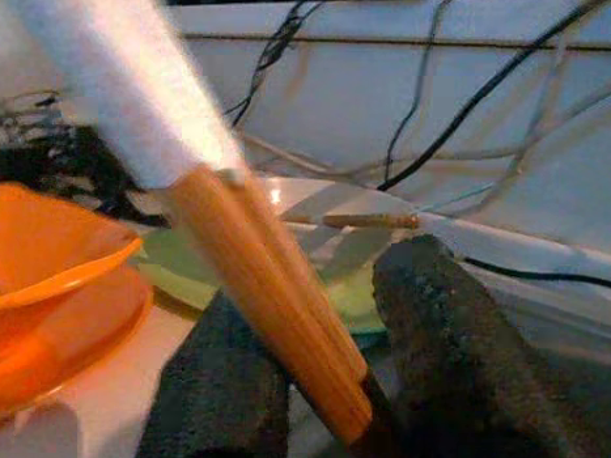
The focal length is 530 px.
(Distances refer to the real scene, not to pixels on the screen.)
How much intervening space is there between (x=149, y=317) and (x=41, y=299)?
115 mm

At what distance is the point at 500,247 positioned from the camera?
1.482 ft

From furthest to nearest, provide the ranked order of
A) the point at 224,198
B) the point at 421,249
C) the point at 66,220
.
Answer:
the point at 66,220, the point at 421,249, the point at 224,198

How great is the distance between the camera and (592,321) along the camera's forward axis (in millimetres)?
369

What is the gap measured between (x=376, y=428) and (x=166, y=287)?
0.293m

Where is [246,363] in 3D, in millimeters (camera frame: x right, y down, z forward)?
(-8, 17, 68)

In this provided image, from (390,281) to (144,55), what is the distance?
0.051 meters

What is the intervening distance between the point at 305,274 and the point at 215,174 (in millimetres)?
17

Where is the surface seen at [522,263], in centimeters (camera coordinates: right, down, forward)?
(18.2, 2.9, 44.2)

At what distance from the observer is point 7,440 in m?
0.209

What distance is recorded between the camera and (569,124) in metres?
0.403

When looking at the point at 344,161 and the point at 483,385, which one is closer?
the point at 483,385

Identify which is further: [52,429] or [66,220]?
[66,220]

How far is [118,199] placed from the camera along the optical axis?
524mm

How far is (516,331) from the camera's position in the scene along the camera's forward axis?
73mm

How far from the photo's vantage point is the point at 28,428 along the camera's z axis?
21.6 cm

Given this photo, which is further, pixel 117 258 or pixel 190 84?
pixel 117 258

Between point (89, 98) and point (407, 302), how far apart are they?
5.2 centimetres

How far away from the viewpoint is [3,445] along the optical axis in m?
0.205

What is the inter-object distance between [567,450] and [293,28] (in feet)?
1.681

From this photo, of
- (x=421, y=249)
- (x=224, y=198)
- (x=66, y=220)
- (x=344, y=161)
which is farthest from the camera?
(x=344, y=161)

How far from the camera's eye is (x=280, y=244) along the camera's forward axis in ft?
0.210

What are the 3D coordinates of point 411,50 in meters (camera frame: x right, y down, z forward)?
(0.098, -0.165, 0.483)
